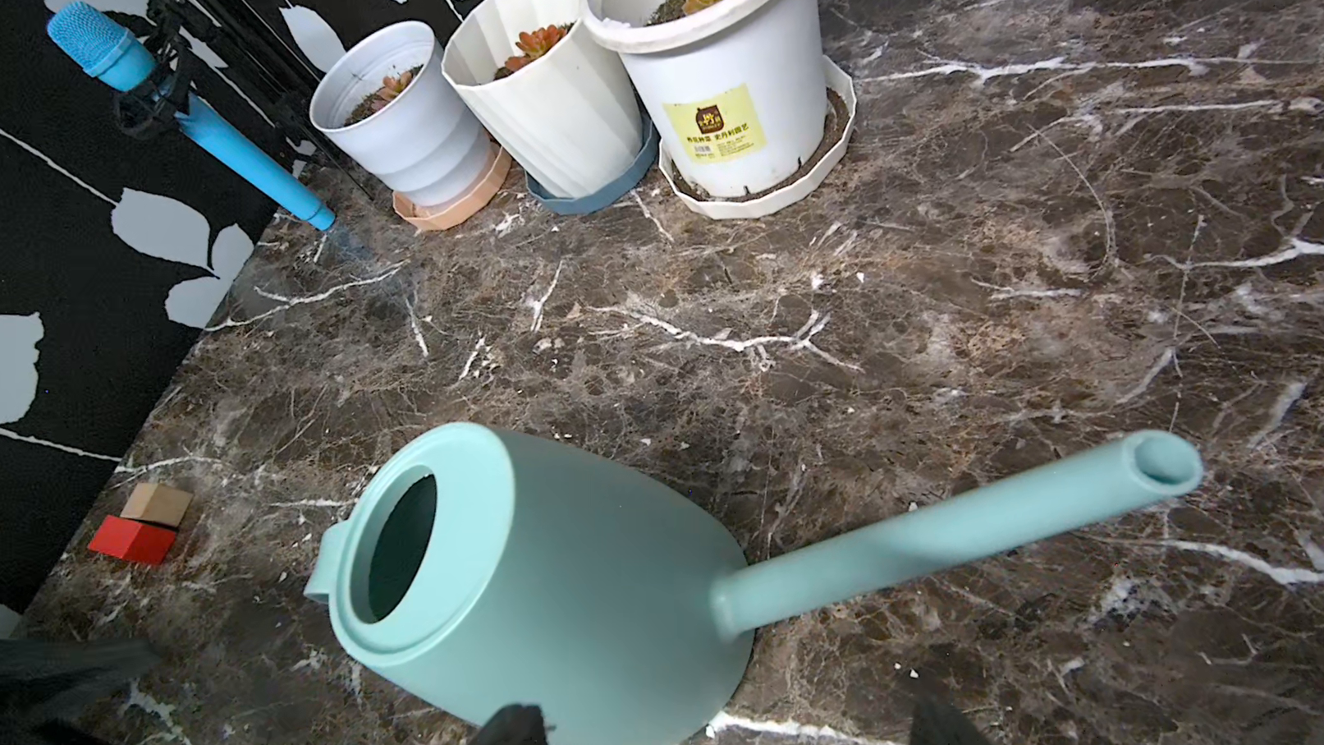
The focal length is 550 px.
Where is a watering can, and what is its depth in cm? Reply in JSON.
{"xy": [521, 574], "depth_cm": 17.7}
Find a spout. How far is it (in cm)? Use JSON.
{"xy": [1145, 468], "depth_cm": 11.9}
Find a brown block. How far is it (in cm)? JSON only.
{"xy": [160, 503], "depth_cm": 48.8}
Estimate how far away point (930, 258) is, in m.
0.373
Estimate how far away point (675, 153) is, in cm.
43.7
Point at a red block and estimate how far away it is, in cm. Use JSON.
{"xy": [127, 540], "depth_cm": 46.8}
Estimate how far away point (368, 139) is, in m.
0.470
